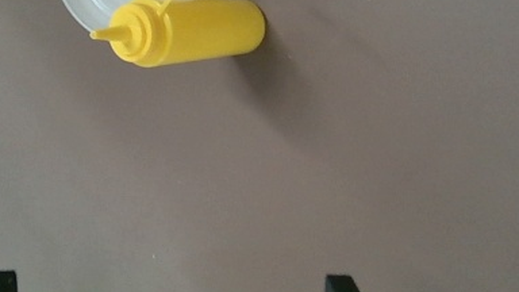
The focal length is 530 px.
[INFO] the yellow squeeze bottle at (150, 31) camera distance (meters): 0.327
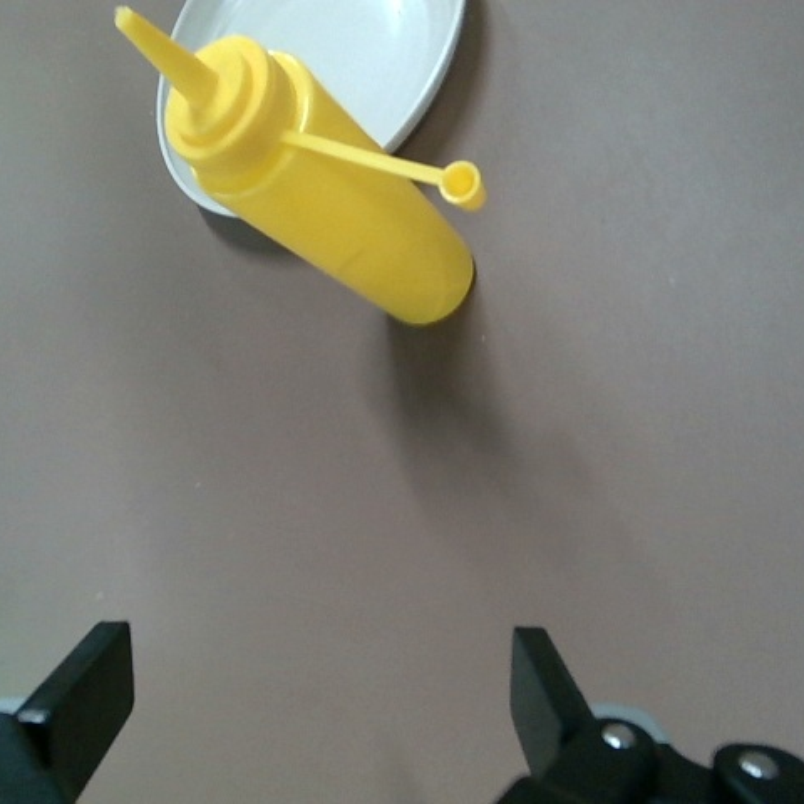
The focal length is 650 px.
[INFO] the yellow squeeze bottle at (268, 143) camera distance (meters): 0.185
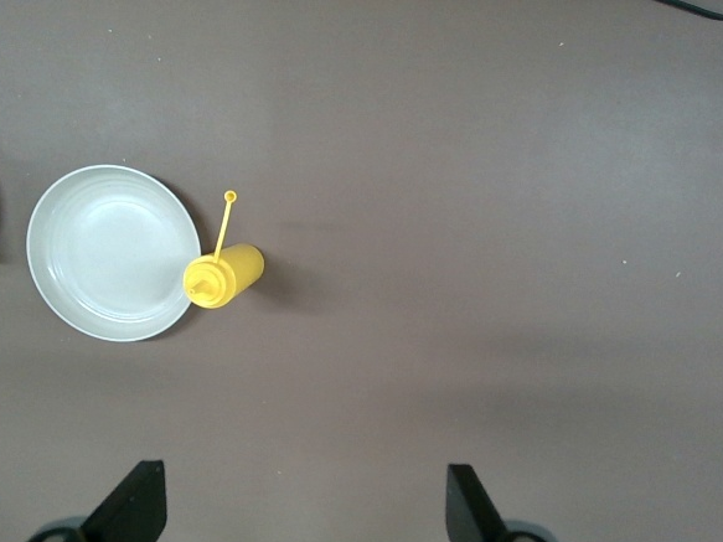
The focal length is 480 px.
[INFO] the yellow squeeze bottle at (218, 275) camera distance (meters): 0.407
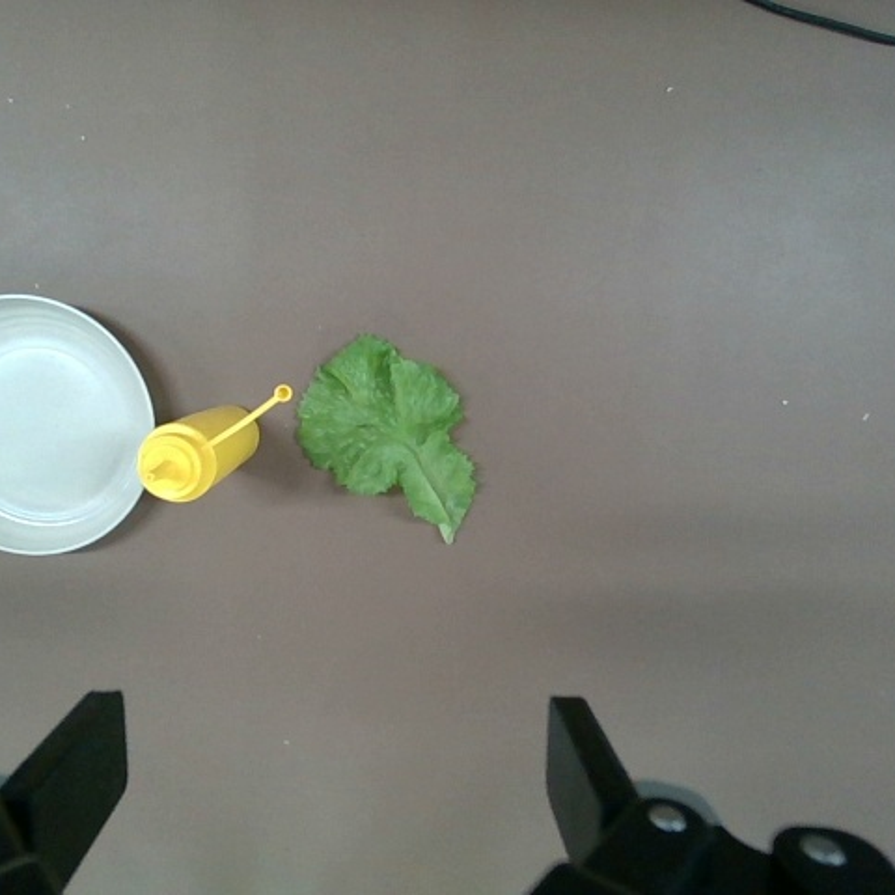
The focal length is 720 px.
[INFO] the lettuce leaf at (379, 411) camera distance (meters): 0.548
